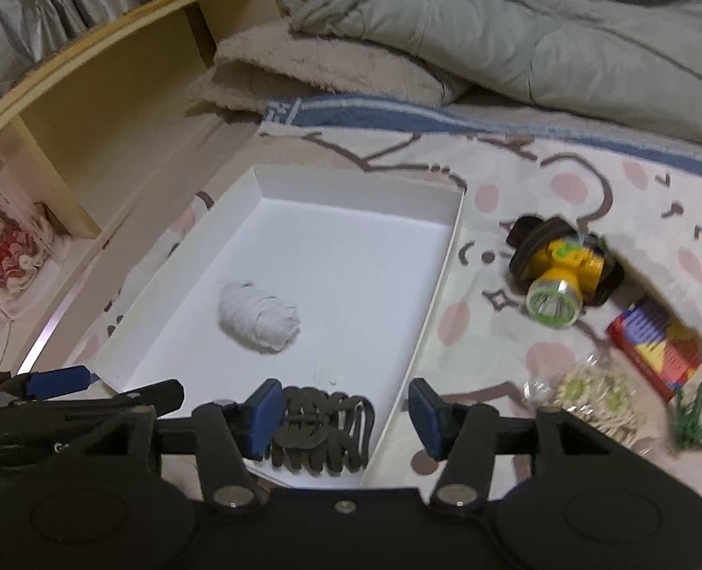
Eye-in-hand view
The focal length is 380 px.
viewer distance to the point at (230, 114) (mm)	694
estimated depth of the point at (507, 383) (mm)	277
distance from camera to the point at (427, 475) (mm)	248
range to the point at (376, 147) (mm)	508
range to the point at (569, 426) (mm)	74
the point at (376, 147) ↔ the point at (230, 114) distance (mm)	370
